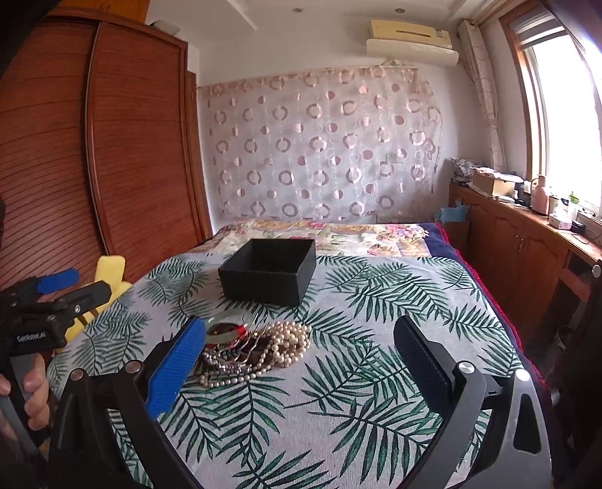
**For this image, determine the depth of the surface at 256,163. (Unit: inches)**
83.9 inches

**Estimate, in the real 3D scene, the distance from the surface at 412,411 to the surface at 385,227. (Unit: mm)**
1370 millimeters

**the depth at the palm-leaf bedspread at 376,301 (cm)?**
32.7 centimeters

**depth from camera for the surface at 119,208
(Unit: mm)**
800 millimeters

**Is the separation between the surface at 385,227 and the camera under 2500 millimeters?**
Yes

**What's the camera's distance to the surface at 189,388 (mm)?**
204 millimeters

